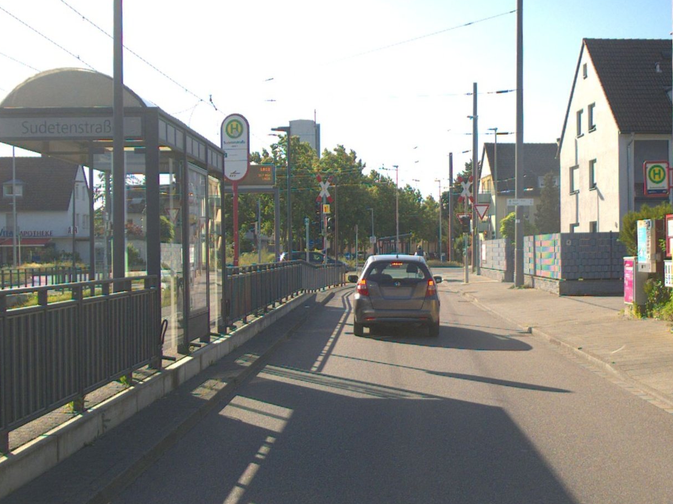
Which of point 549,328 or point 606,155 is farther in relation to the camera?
point 606,155

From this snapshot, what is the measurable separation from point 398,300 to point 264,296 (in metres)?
3.17

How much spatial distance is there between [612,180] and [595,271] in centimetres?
1427

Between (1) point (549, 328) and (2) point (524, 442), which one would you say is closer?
(2) point (524, 442)

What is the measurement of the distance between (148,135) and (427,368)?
4.93 meters

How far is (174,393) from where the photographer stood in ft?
30.2

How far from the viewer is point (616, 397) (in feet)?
32.0

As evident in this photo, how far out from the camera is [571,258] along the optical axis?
27968 mm

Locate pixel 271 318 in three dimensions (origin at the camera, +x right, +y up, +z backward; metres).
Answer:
(-1.29, -1.27, -17.96)

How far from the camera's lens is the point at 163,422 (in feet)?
25.2

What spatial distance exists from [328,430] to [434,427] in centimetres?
98

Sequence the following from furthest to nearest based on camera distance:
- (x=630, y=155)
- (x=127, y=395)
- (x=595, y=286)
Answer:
(x=630, y=155), (x=595, y=286), (x=127, y=395)

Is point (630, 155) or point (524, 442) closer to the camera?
point (524, 442)

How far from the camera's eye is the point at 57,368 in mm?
6591

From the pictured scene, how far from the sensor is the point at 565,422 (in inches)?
325

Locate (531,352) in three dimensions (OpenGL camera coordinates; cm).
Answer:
(318, -157, -1438)

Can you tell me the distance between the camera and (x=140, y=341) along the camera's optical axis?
8828mm

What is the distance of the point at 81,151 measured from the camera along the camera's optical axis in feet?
36.6

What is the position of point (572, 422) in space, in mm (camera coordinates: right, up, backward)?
(2222, -1540, -8278)

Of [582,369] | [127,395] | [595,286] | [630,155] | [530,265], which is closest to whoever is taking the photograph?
[127,395]

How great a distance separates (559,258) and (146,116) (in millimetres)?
20771

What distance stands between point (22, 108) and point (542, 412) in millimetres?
6203

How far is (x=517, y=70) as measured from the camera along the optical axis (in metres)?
33.2
